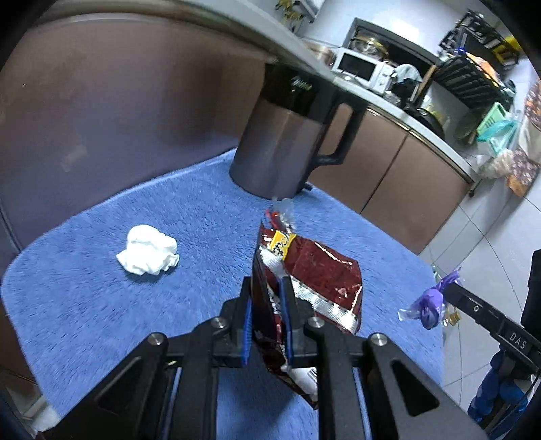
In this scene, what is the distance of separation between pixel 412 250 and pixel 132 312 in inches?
50.84

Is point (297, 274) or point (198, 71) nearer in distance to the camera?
point (297, 274)

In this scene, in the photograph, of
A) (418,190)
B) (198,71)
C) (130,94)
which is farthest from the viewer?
(418,190)

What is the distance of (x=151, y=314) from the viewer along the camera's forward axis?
0.164m

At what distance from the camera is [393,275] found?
0.333 m

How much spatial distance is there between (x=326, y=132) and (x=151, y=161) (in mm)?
314

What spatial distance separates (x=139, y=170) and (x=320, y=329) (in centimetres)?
33.9

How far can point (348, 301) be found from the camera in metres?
0.122

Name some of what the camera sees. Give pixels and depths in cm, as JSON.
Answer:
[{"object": "tissue wad", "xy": [148, 250], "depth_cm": 18.7}]

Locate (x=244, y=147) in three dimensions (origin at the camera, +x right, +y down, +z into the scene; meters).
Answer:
(-0.042, -0.145, 0.354)

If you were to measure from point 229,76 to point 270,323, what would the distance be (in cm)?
40.7

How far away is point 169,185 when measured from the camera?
31.4cm

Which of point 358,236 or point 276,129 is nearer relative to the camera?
point 276,129

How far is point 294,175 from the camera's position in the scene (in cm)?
37.0

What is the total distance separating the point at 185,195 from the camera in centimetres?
31.0

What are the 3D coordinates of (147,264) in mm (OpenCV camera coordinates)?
(-121, 37, 181)

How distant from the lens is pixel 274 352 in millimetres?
101

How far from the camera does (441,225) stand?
84.7 centimetres
